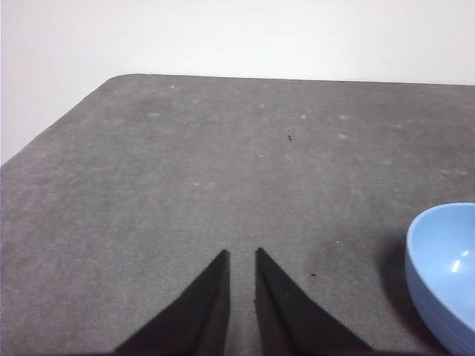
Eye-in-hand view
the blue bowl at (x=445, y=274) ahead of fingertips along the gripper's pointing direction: 11.6cm
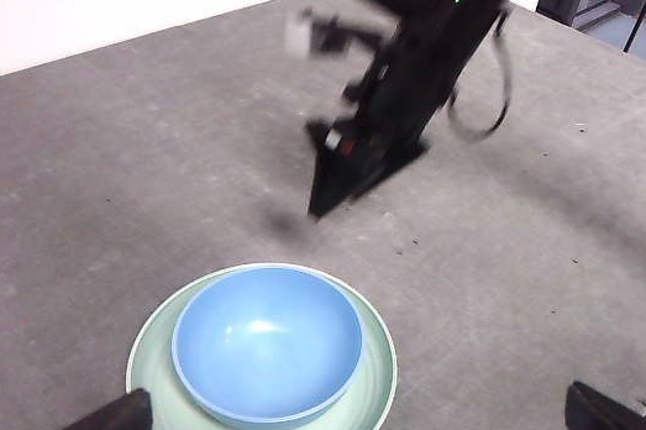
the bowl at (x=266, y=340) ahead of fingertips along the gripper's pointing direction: 30.5cm
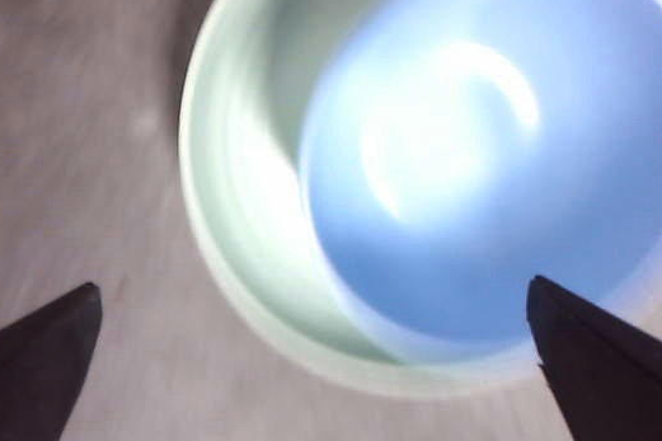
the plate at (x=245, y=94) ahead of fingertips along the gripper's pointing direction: 10.1cm
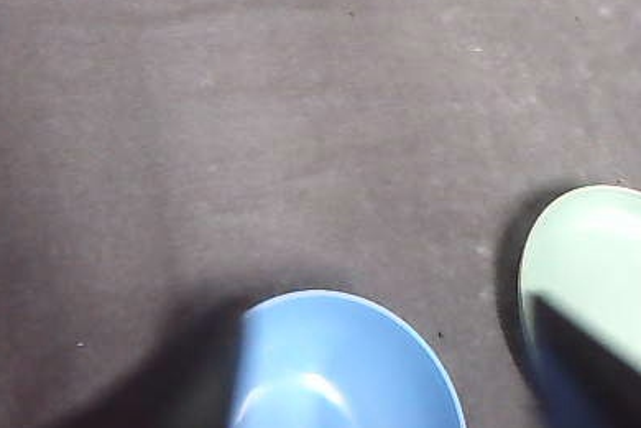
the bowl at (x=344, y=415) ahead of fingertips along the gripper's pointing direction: 20.6cm
